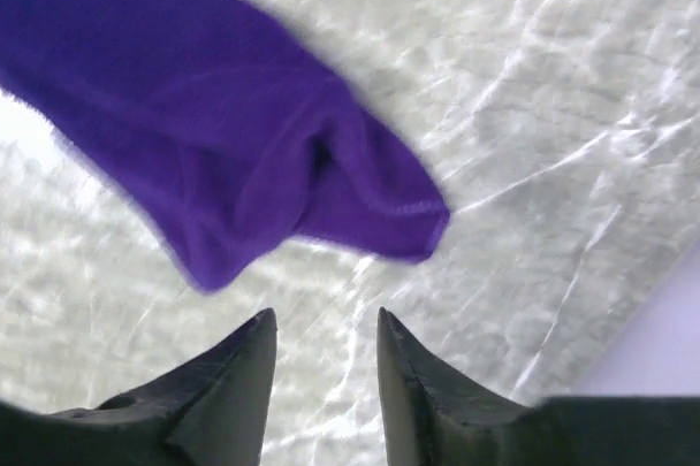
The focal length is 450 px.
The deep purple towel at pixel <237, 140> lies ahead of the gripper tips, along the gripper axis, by 5.2 in.
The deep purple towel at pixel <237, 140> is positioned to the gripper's left.
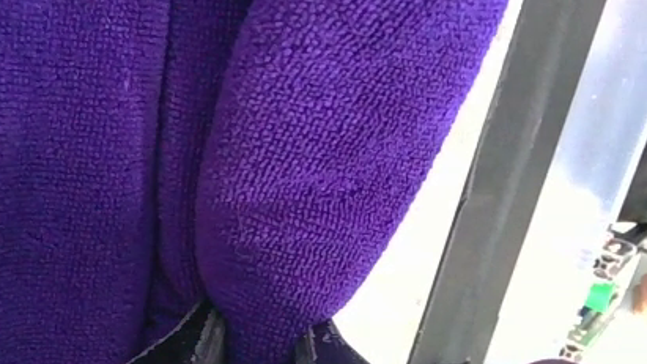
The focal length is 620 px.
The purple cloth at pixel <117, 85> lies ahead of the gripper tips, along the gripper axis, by 0.2 in.
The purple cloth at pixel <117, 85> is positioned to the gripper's left.
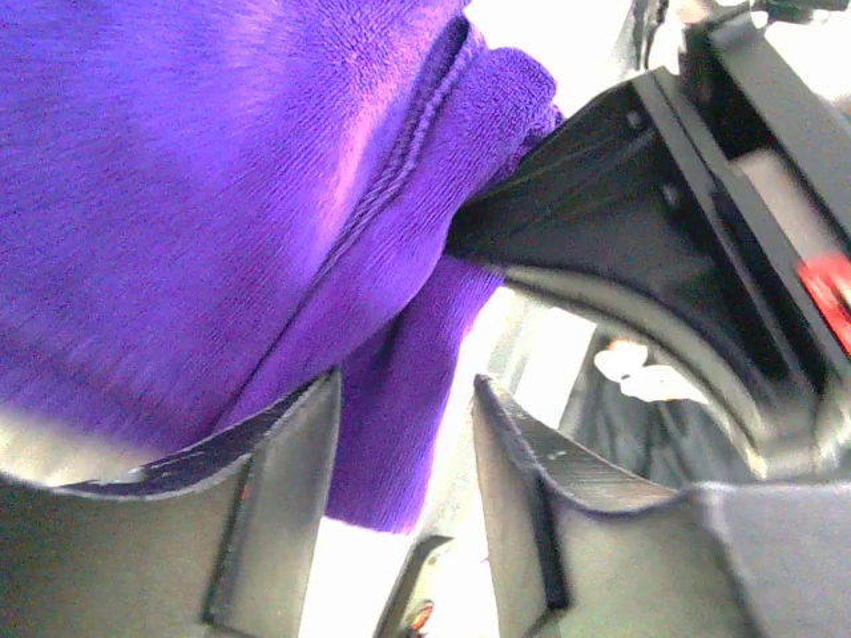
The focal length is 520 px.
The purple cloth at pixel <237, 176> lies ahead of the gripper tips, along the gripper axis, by 0.5 in.
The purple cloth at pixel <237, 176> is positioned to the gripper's left.
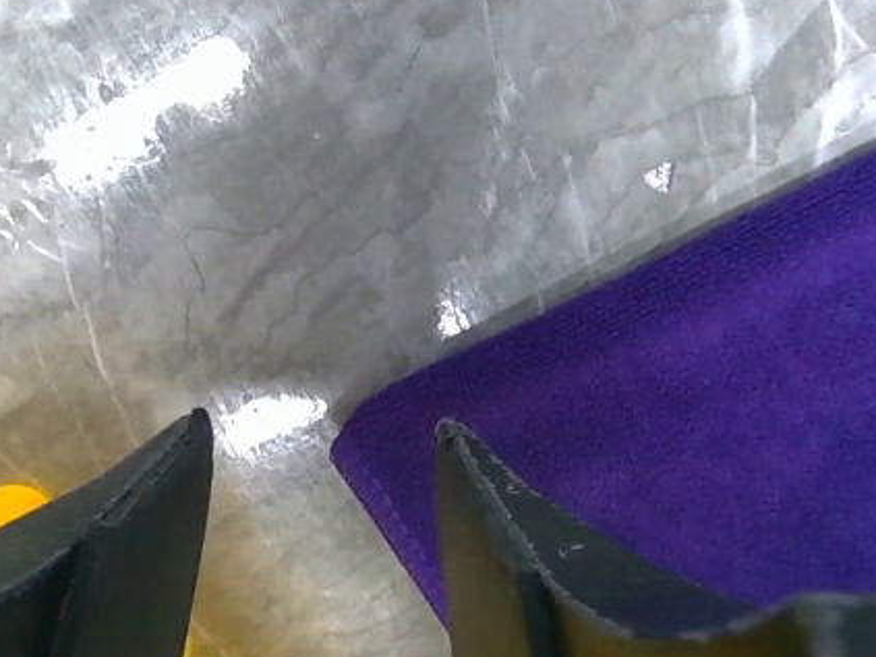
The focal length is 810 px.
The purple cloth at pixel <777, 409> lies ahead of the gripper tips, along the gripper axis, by 0.8 in.
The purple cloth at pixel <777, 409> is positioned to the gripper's right.
